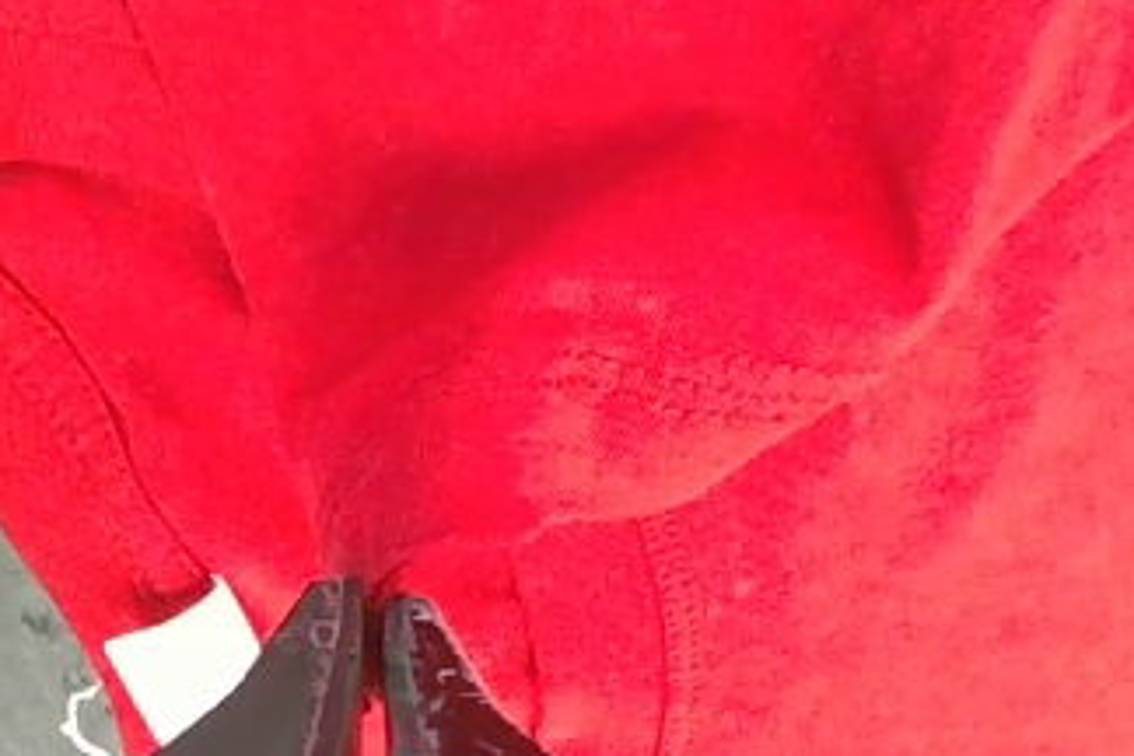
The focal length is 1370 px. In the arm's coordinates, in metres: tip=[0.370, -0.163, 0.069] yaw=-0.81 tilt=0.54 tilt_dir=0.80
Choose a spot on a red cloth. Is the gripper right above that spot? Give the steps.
Red cloth: pixel (761, 148)
Where the gripper would land: (379, 538)
Gap right in the image ~ 0.048 m
Gap up in the image ~ 0.046 m
Image right, in the arm's axes = (cos(yaw), sin(yaw)) = (cos(-0.81), sin(-0.81)) = (0.689, -0.724)
Image up, in the arm's axes = (-sin(yaw), cos(yaw)) = (0.724, 0.689)
Move = gap right * image right + gap up * image up = 0.048 * (0.689, -0.724) + 0.046 * (0.724, 0.689) = (0.066, -0.003) m
New position = tip + move = (0.370, -0.163) + (0.066, -0.003) = (0.436, -0.166) m
Distance to move = sqrt(0.066**2 + (-0.003)**2) = 0.066 m
Lined up (within 0.02 m)? 0.066 >= 0.02, so no
